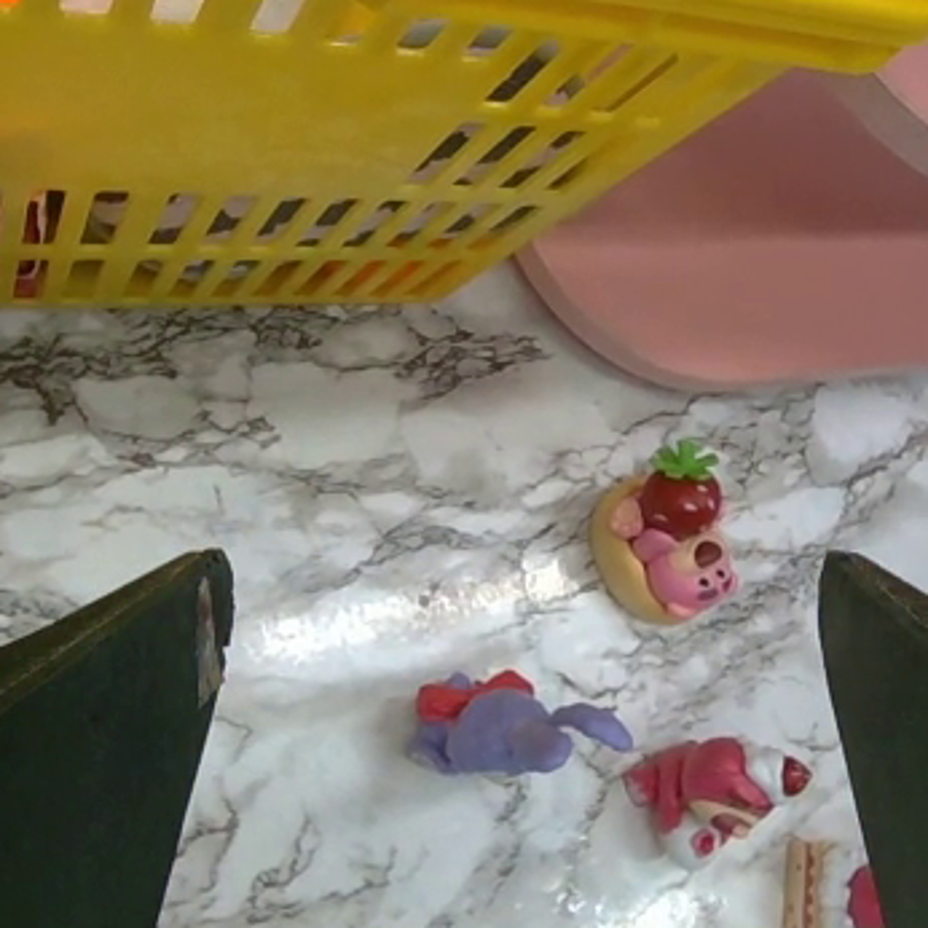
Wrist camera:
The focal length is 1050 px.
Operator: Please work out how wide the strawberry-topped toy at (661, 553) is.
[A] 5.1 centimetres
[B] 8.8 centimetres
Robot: A
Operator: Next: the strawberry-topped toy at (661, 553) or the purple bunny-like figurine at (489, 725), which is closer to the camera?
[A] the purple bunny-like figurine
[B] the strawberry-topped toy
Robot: A
